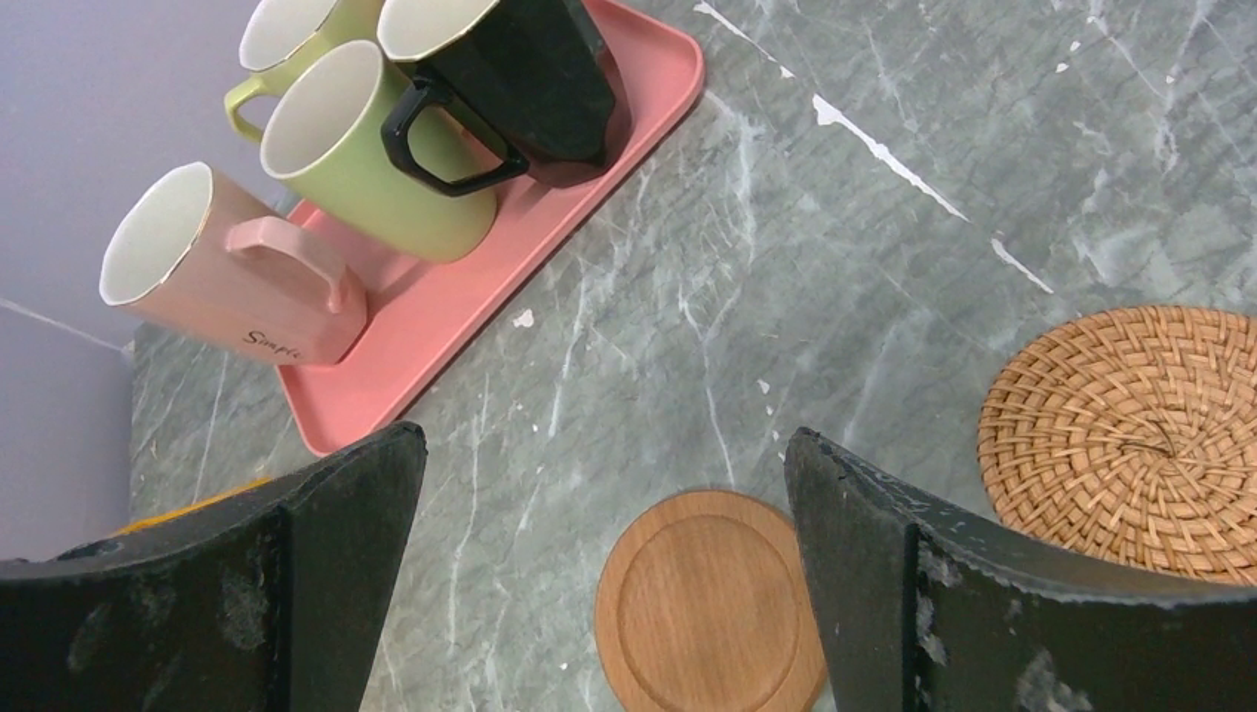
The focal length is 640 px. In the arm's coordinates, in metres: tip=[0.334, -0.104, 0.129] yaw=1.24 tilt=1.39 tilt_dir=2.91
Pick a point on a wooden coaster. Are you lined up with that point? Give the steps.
Wooden coaster: at (704, 623)
Where the gripper would land, going straight down: (743, 530)
Error right in the picture ≈ -0.017 m
Error up in the picture ≈ -0.031 m
Picture right, in the arm's axes = (cos(yaw), sin(yaw)) = (cos(1.24), sin(1.24)) = (0.325, 0.946)
Picture up, in the arm's axes = (-sin(yaw), cos(yaw)) = (-0.946, 0.325)
Move = error right × picture right + error up × picture up = -0.017 × (0.325, 0.946) + (-0.031) × (-0.946, 0.325) = (0.024, -0.026) m
Goal = tip + move = (0.334, -0.104) + (0.024, -0.026) = (0.358, -0.130) m
Distance to move = √(0.024² + (-0.026)²) = 0.035 m
Lined up (within 0.02 m)? 0.035 ≥ 0.02, so no
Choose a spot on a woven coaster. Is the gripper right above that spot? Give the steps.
Woven coaster: at (1119, 408)
Where the gripper would land, going straight down: (743, 530)
Error right in the picture ≈ 0.123 m
Error up in the picture ≈ 0.026 m
Picture right, in the arm's axes = (cos(yaw), sin(yaw)) = (cos(1.24), sin(1.24)) = (0.325, 0.946)
Picture up, in the arm's axes = (-sin(yaw), cos(yaw)) = (-0.946, 0.325)
Move = error right × picture right + error up × picture up = 0.123 × (0.325, 0.946) + 0.026 × (-0.946, 0.325) = (0.015, 0.125) m
Goal = tip + move = (0.334, -0.104) + (0.015, 0.125) = (0.349, 0.021) m
Distance to move = √(0.015² + 0.125²) = 0.126 m
Lined up (within 0.02 m)? 0.126 ≥ 0.02, so no
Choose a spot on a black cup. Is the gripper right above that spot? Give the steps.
Black cup: at (525, 82)
Where the gripper would land, going straight down: (743, 530)
Error right in the picture ≈ -0.059 m
Error up in the picture ≈ 0.181 m
Picture right, in the arm's axes = (cos(yaw), sin(yaw)) = (cos(1.24), sin(1.24)) = (0.325, 0.946)
Picture up, in the arm's axes = (-sin(yaw), cos(yaw)) = (-0.946, 0.325)
Move = error right × picture right + error up × picture up = -0.059 × (0.325, 0.946) + 0.181 × (-0.946, 0.325) = (-0.190, 0.003) m
Goal = tip + move = (0.334, -0.104) + (-0.190, 0.003) = (0.144, -0.101) m
Distance to move = √((-0.190)² + 0.003²) = 0.190 m
Lined up (within 0.02 m)? 0.190 ≥ 0.02, so no
